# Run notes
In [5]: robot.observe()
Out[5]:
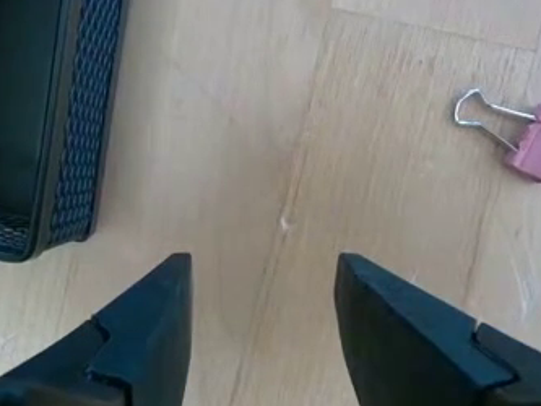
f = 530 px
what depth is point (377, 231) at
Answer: Roughly 12.8cm from the viewpoint.
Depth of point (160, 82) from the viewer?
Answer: Estimated at 12.3cm.
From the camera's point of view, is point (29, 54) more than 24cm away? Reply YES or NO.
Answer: NO
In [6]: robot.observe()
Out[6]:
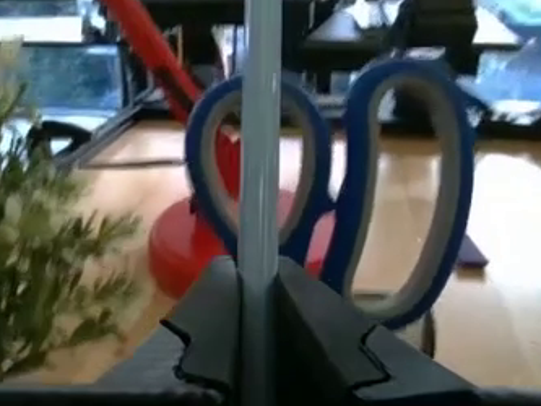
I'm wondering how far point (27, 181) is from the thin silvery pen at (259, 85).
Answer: Close to 7.3cm.
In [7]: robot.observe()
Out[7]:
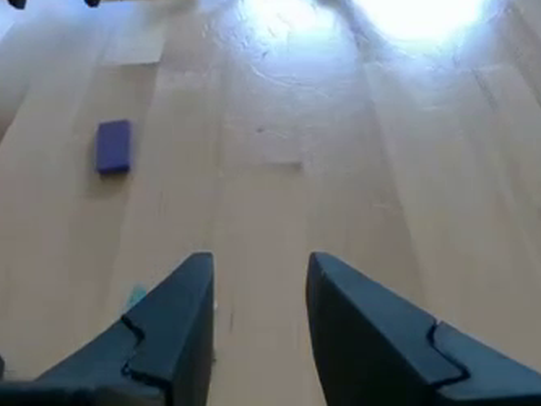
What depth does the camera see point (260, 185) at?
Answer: 28.6cm, roughly.
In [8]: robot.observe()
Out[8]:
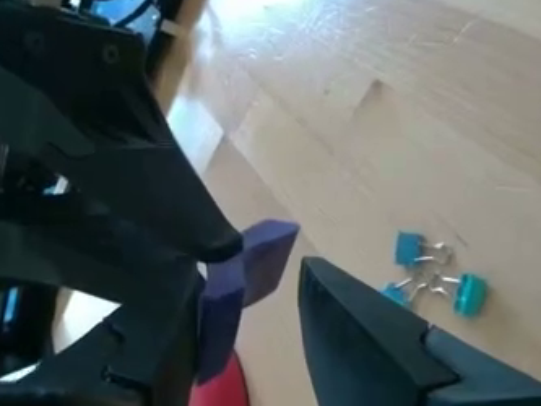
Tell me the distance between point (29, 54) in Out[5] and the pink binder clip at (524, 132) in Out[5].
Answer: Best guess: 11.8cm.
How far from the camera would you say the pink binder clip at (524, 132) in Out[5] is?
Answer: It's 12.9cm away.
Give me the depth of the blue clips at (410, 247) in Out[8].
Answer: Maybe 25.2cm.
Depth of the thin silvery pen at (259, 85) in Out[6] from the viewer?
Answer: The thin silvery pen at (259, 85) in Out[6] sits about 9.5cm away.
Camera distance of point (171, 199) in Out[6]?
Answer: I'd estimate 48.4cm.
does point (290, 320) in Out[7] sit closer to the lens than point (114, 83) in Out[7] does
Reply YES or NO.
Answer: YES
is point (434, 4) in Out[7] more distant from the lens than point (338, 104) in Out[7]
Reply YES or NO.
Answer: YES
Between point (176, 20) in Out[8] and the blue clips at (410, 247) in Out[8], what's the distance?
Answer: approx 38.6cm
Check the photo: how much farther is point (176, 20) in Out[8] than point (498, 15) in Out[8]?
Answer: It's 28.9cm farther away.
